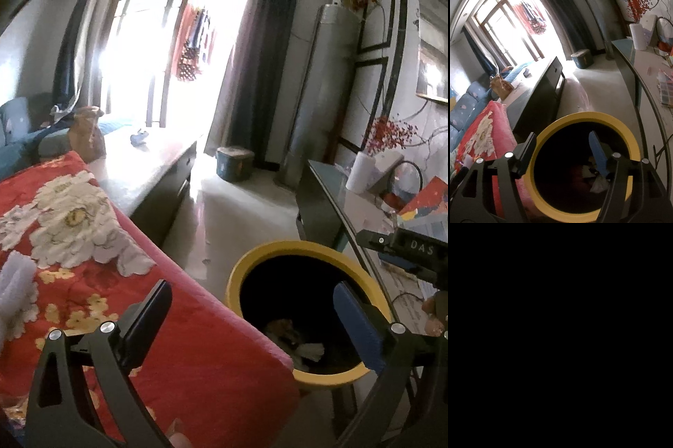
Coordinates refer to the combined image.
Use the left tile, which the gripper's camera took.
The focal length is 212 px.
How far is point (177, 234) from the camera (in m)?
1.103
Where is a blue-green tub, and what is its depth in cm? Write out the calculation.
Position in the image: (234, 162)
Opposite edges: (216, 164), (253, 164)
Apparent size = 253 - 216 = 37 px
Real size ≈ 31.1 cm
Depth = focal length * real size / apparent size = 212 * 31.1 / 37 = 178.2 cm
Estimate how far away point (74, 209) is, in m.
0.234
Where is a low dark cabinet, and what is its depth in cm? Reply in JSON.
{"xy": [159, 166], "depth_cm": 80.3}
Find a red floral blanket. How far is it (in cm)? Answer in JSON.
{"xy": [82, 224], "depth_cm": 22.1}
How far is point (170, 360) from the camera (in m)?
0.132
